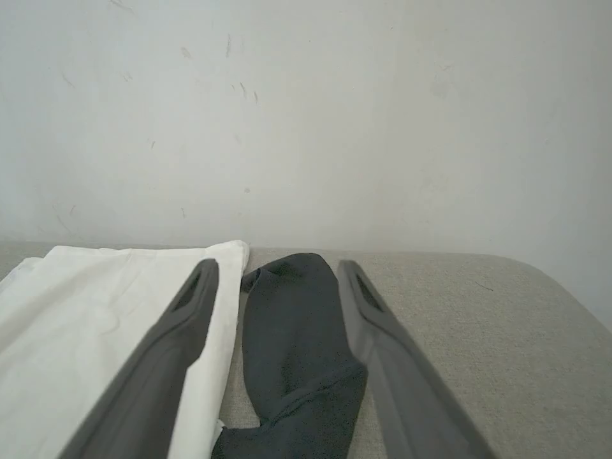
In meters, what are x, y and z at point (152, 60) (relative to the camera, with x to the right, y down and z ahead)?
(-0.223, -0.245, 0.431)

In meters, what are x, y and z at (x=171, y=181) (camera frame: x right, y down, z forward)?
(-0.235, -0.084, 0.526)

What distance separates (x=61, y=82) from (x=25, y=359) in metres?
0.417

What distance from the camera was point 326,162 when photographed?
20.02 inches

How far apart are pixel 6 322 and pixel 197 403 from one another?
21.9 centimetres

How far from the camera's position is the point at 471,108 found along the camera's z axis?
0.464 meters

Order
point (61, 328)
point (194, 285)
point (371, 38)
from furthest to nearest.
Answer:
1. point (371, 38)
2. point (61, 328)
3. point (194, 285)

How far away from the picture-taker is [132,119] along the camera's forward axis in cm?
47.3

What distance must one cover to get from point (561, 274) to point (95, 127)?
34.07 inches

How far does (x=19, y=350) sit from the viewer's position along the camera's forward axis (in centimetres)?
25.4

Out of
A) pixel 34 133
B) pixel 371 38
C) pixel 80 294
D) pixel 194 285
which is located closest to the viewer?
pixel 194 285

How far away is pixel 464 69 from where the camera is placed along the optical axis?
1.440 ft

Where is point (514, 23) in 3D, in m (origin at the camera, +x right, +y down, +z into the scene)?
(0.266, -0.264, 0.410)

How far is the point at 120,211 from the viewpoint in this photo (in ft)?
1.825

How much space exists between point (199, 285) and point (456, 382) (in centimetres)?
25.8

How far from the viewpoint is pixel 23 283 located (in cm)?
34.1

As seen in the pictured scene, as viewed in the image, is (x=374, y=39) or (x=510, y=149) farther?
(x=510, y=149)

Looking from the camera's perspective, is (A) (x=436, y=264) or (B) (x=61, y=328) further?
(A) (x=436, y=264)

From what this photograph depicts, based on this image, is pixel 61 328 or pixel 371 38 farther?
pixel 371 38

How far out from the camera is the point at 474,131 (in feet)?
1.579

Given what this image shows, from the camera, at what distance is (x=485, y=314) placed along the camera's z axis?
34.5 centimetres

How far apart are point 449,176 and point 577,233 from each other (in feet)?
0.857

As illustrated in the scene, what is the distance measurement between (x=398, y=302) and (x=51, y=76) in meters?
0.592
